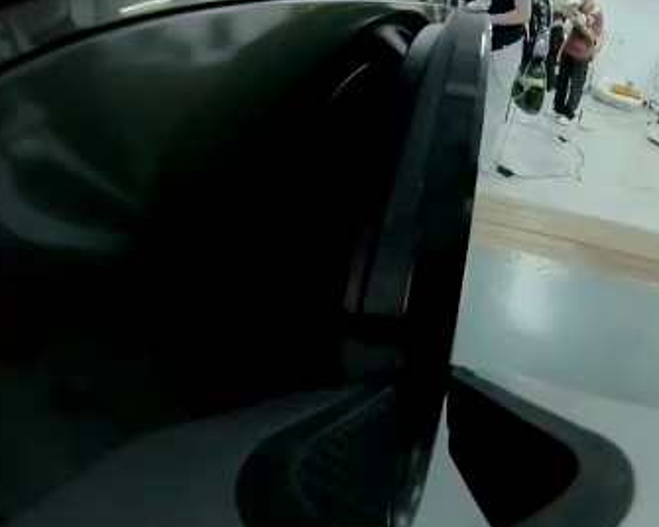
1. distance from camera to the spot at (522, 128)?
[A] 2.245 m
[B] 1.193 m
A
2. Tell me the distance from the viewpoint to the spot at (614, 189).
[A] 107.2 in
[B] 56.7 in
B
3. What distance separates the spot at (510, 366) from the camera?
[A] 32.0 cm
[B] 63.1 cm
B
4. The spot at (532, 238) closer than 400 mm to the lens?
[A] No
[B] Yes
A
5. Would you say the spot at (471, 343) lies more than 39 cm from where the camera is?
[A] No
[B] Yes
B
